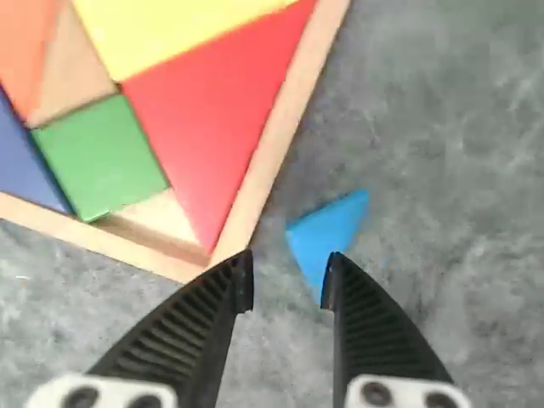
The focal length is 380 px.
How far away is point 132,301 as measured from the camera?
160mm

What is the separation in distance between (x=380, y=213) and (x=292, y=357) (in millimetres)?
72

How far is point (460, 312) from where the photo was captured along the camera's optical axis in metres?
0.157

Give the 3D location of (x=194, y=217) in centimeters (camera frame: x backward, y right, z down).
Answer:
(-13.9, -3.1, 0.5)

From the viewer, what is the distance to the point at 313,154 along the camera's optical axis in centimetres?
14.3

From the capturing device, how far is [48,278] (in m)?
0.159

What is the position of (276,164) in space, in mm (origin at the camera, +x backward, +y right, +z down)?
(-133, -1, -14)

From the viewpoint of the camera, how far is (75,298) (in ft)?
0.527

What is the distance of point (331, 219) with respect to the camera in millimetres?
143

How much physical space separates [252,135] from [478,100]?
8.1cm

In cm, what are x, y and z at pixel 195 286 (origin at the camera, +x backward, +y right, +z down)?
(-10.7, -2.4, 2.3)

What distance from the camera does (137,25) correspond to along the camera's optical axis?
12.4 cm

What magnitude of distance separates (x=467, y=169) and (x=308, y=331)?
9.0 cm

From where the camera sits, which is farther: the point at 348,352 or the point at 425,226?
the point at 425,226

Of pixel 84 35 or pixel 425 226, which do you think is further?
pixel 425 226

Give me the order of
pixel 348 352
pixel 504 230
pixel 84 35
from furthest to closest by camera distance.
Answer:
1. pixel 504 230
2. pixel 84 35
3. pixel 348 352

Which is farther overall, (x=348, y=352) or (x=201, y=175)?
(x=201, y=175)

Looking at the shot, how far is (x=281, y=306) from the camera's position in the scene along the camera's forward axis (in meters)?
0.159

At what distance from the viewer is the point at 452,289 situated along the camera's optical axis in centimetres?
15.5

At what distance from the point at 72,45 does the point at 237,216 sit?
0.257ft

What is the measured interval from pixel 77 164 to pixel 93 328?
0.240 ft

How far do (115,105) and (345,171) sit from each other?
84mm

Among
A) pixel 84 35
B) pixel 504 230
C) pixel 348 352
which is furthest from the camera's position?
pixel 504 230
